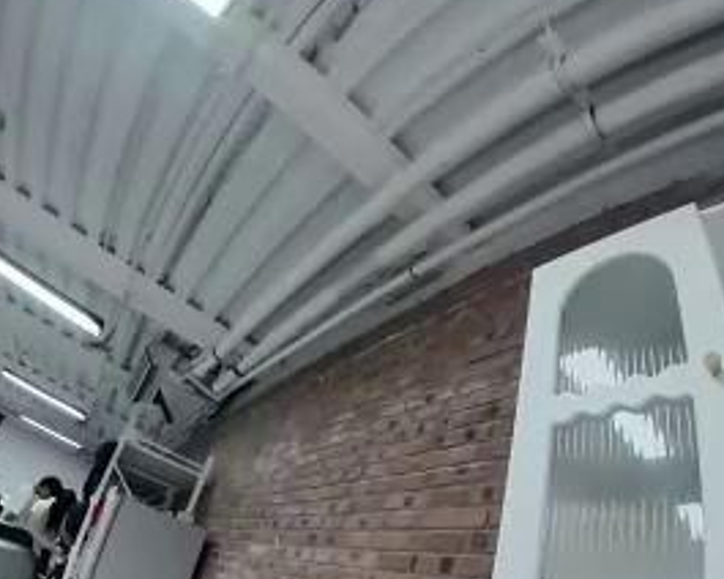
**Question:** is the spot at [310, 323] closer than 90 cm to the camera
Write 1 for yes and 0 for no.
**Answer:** 0

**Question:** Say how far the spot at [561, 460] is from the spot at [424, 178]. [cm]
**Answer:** 111.0 cm

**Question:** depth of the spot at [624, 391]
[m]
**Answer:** 0.425 m

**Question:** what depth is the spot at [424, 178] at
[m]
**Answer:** 1.387 m

